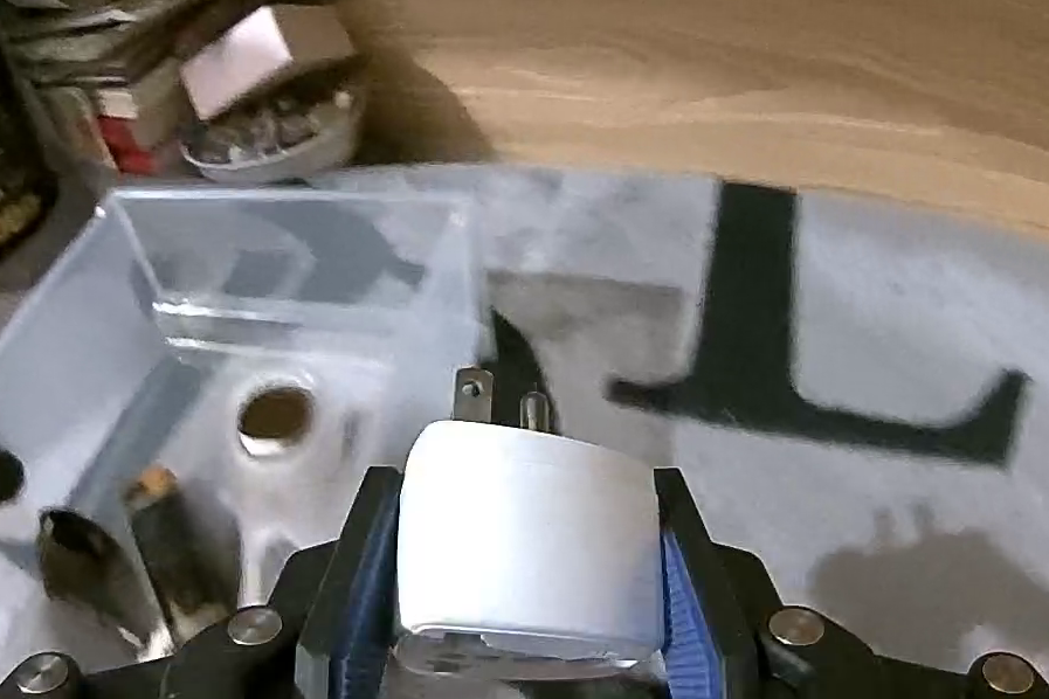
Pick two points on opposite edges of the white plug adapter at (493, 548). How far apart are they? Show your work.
Physical size ≈ 3.7 cm
Edges: (398, 548), (661, 548)
Size in pixels = 661 − 398 = 263 px
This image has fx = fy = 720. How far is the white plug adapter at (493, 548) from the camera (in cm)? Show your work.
Distance = focal length × physical size ÷ size in pixels = 720 × 3.7 ÷ 263 = 10.1 cm
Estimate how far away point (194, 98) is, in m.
0.359
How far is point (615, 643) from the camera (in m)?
0.087
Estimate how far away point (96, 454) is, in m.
0.262
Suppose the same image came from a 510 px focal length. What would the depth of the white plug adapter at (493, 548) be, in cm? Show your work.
Distance = focal length × physical size ÷ size in pixels = 510 × 3.7 ÷ 263 = 7.2 cm
